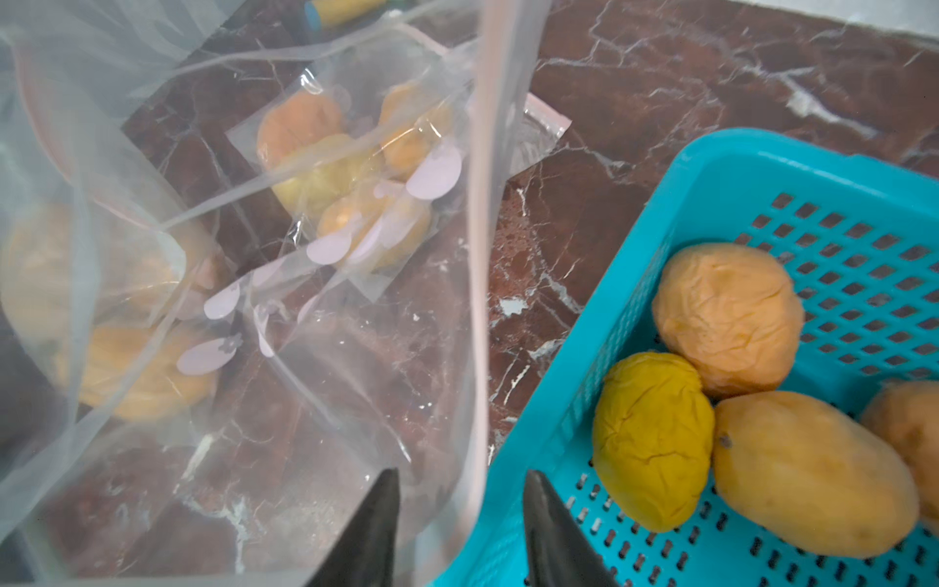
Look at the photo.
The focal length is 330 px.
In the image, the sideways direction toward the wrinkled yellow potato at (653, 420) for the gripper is right.
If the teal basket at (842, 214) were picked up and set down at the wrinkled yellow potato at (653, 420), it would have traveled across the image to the left.
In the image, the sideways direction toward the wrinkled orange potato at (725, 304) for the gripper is right.
